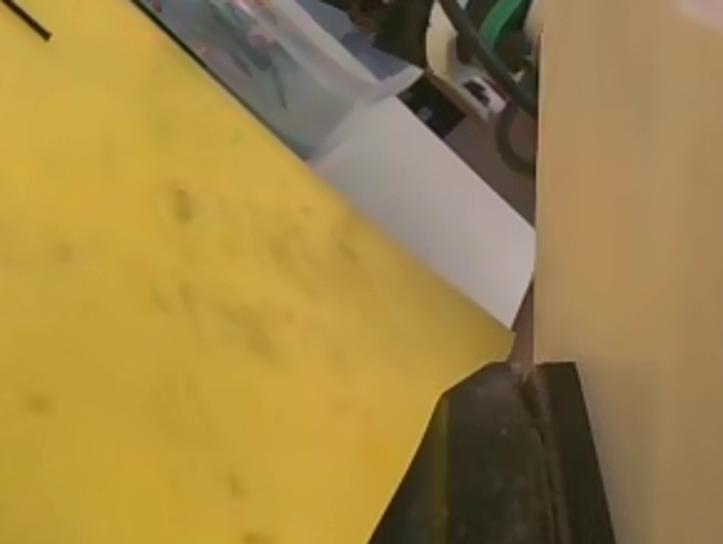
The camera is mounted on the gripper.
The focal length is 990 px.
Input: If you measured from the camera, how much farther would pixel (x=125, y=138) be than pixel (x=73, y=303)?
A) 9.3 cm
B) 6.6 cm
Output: B
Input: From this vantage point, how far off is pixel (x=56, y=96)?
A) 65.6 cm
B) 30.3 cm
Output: B
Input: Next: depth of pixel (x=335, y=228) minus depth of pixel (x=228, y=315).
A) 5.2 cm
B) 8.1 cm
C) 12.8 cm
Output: B
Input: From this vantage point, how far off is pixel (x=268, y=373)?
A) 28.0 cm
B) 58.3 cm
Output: A
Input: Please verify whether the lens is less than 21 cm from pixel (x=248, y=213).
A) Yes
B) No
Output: B
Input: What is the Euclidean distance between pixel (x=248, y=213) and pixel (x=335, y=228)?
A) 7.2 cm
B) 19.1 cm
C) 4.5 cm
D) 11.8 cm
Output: C
